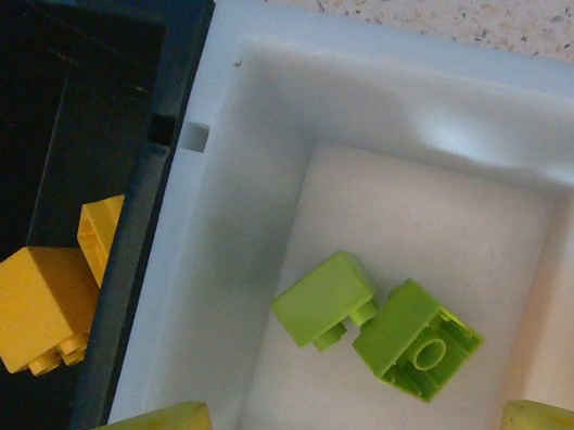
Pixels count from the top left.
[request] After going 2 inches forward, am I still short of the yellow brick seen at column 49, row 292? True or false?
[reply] True
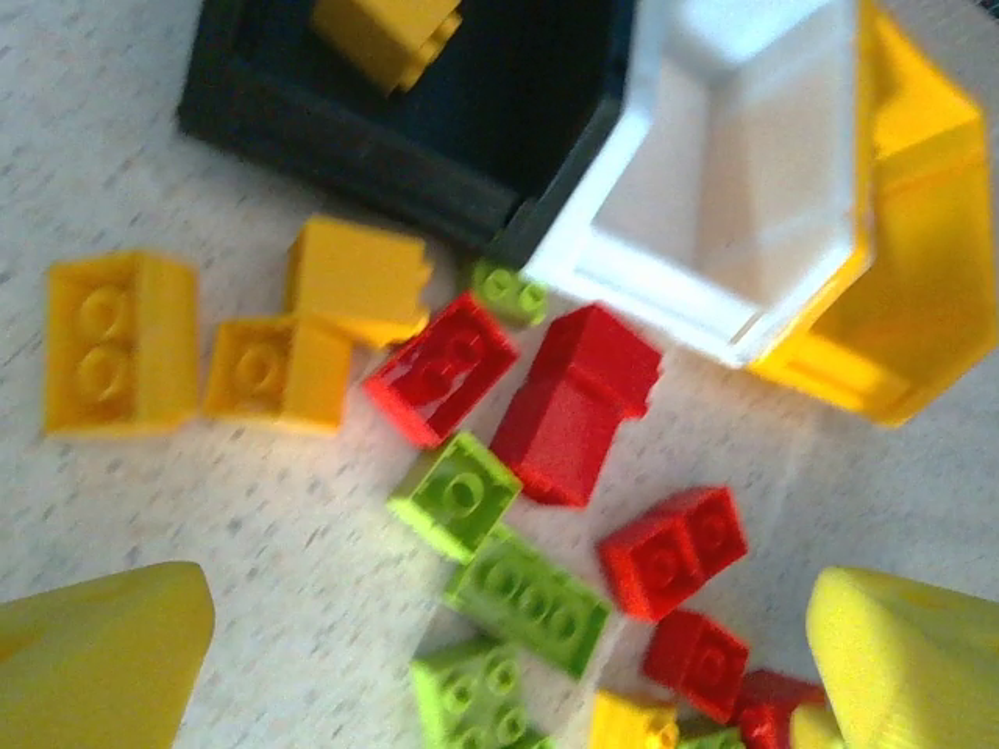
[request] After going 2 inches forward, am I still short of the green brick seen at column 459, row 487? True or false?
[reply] True
